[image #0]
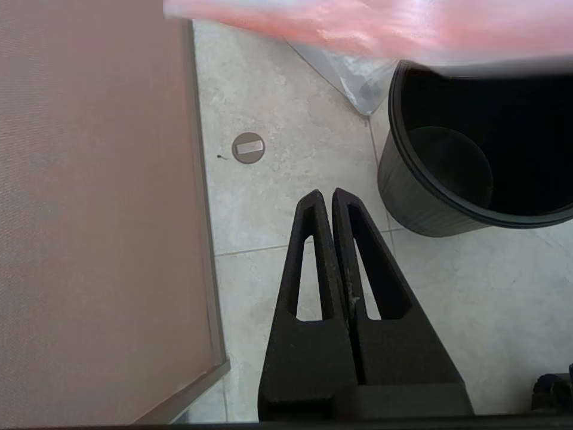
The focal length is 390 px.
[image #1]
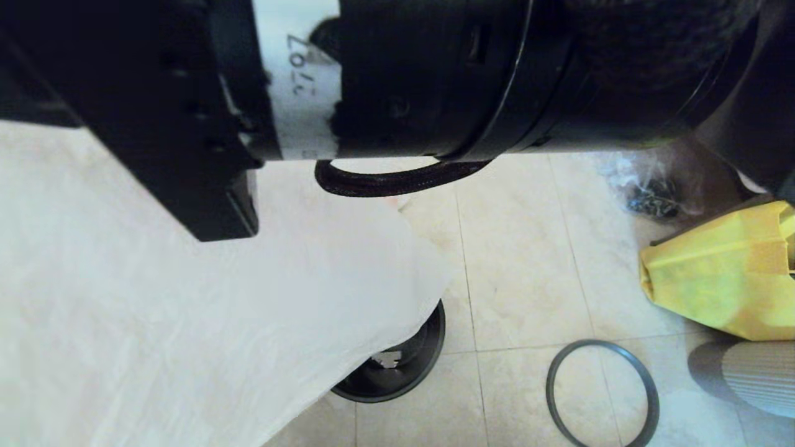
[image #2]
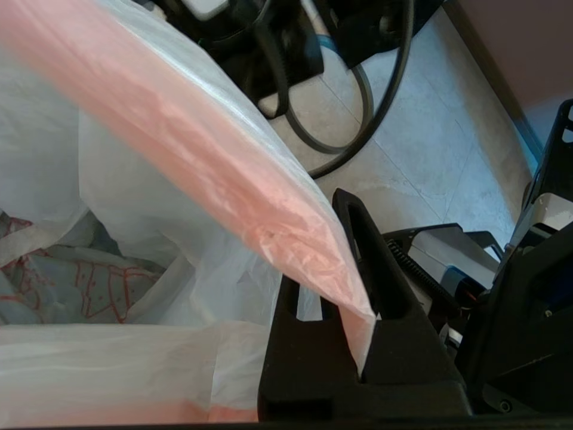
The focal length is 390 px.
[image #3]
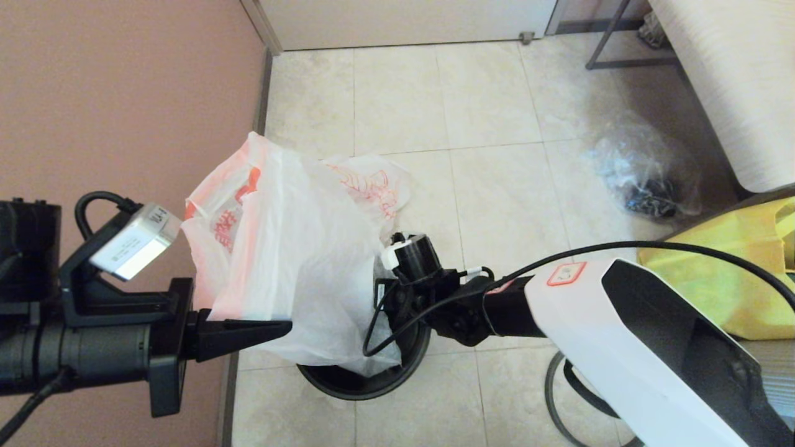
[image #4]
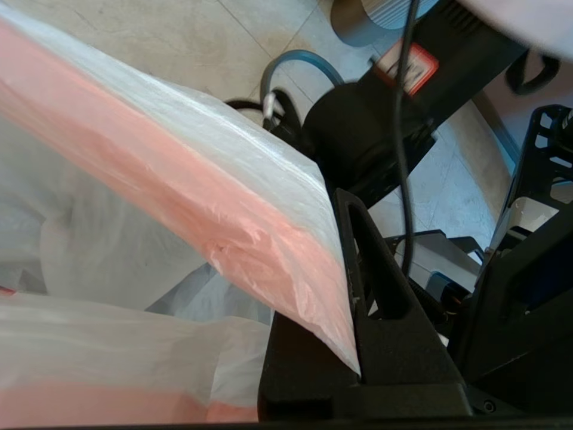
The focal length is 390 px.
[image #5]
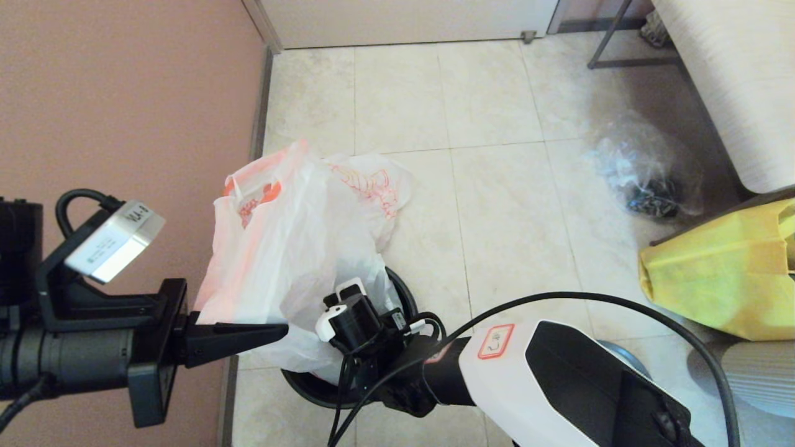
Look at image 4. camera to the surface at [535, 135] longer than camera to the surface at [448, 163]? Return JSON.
{"estimate": false}
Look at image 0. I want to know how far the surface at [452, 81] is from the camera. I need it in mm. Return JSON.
{"estimate_mm": 543}
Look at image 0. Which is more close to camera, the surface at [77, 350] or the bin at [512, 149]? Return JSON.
{"estimate": "surface at [77, 350]"}
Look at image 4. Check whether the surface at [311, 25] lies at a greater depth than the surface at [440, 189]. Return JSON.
{"estimate": false}
